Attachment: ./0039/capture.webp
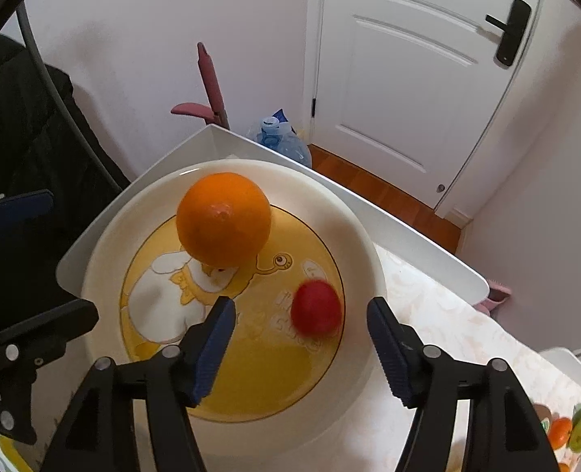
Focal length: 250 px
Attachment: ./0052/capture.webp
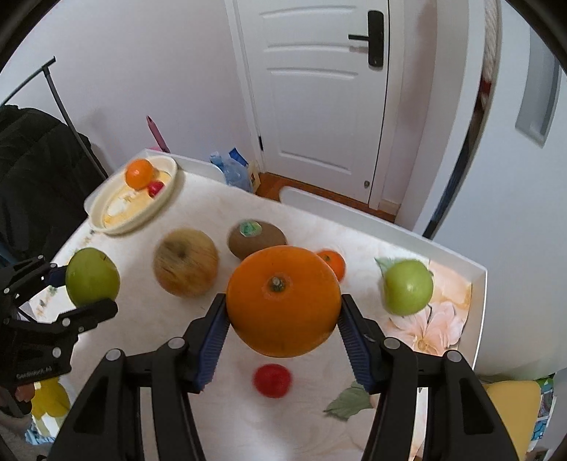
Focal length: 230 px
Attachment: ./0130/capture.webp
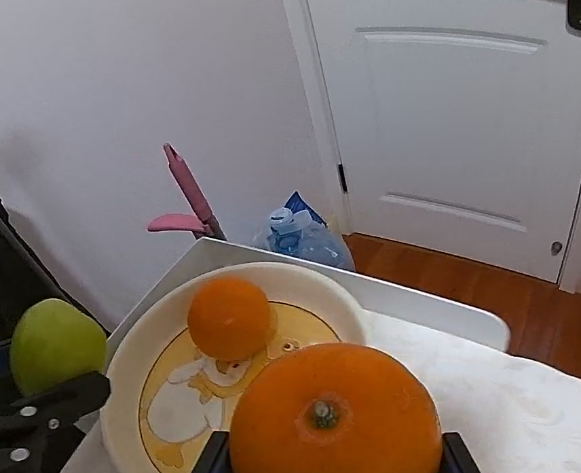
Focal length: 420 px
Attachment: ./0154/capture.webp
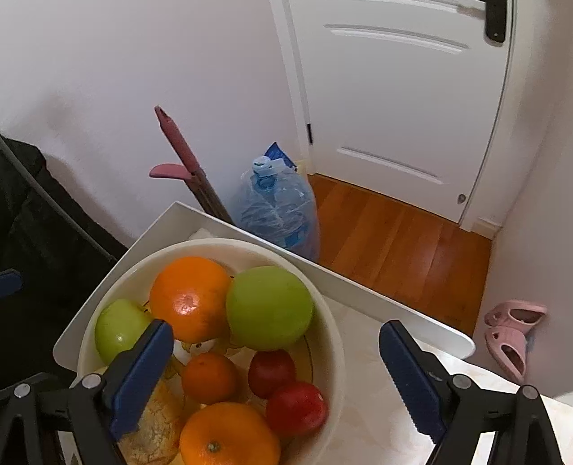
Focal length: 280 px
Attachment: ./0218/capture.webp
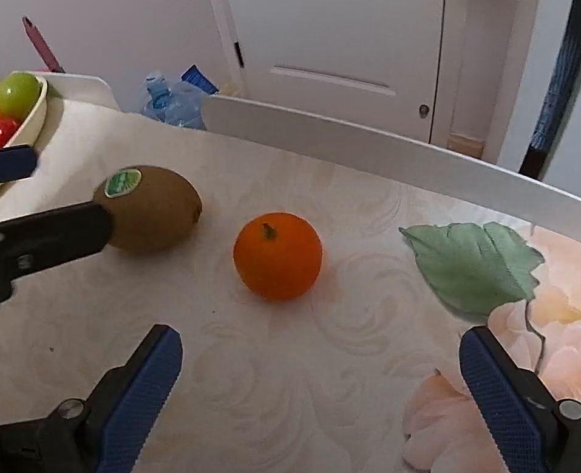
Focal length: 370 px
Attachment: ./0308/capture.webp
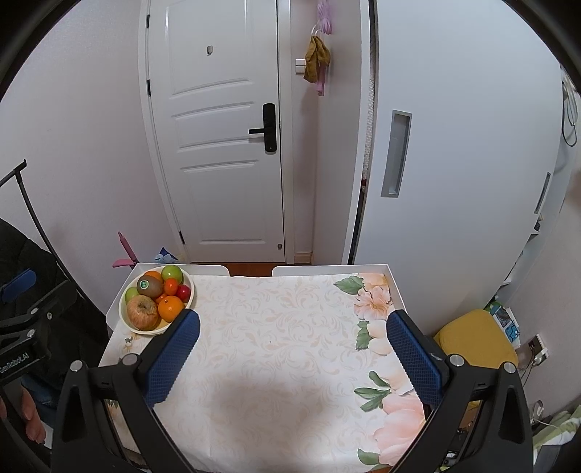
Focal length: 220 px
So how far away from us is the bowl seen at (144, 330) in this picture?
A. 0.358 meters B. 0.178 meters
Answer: A. 0.358 meters
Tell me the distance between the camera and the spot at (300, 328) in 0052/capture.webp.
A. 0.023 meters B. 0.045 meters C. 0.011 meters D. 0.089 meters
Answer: D. 0.089 meters
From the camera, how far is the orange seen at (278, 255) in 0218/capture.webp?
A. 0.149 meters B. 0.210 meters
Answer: A. 0.149 meters
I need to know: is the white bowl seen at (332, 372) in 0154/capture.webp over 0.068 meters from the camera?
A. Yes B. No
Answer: A. Yes
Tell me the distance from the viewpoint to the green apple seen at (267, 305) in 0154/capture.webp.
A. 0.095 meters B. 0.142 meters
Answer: B. 0.142 meters
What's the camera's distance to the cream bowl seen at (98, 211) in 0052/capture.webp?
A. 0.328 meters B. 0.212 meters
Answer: A. 0.328 meters
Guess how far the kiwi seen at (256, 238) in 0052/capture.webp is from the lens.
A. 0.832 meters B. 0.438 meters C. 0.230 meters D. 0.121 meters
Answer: C. 0.230 meters
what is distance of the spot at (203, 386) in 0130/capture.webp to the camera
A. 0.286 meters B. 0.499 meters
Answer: A. 0.286 meters
